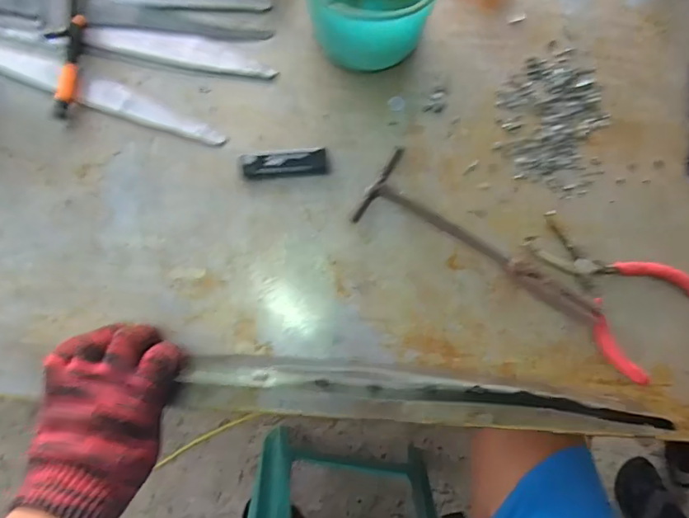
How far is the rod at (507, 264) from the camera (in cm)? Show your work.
Edges: (387, 161), (591, 324)
Real size ≈ 22.3 cm
Size in the image = √((591 - 387)² + (324 - 161)²) = 261 px
Focal length ≈ 490 px
Depth = focal length × real size / size in the image = 490 × 22.3 / 261 = 41.9 cm
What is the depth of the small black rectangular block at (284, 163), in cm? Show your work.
Edges: (240, 167), (328, 160)
Real size ≈ 7.8 cm
Size in the image = √((328 - 240)² + (167 - 160)²) = 88 px
Depth = focal length × real size / size in the image = 490 × 7.8 / 88 = 43.4 cm
